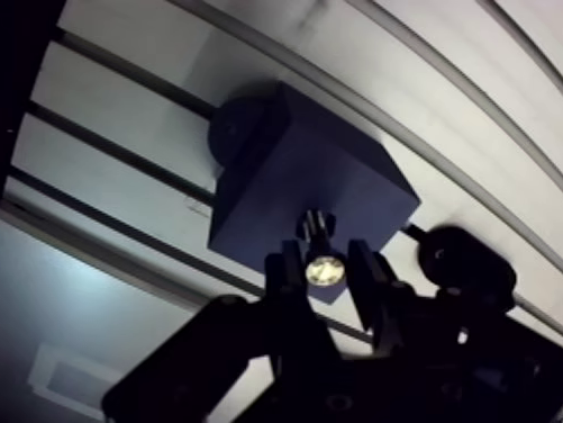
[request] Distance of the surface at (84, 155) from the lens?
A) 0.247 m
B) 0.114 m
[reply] A)
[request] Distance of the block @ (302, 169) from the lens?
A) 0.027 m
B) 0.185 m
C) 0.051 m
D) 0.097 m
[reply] B)
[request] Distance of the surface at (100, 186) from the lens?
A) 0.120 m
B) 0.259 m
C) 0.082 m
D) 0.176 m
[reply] B)
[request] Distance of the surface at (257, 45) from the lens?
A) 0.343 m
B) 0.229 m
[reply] B)
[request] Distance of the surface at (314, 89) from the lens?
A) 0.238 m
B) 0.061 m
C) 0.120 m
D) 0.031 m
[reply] A)
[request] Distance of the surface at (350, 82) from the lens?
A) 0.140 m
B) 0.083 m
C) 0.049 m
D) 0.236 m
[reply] D)
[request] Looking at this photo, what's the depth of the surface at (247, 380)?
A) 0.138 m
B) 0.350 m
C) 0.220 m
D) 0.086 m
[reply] B)
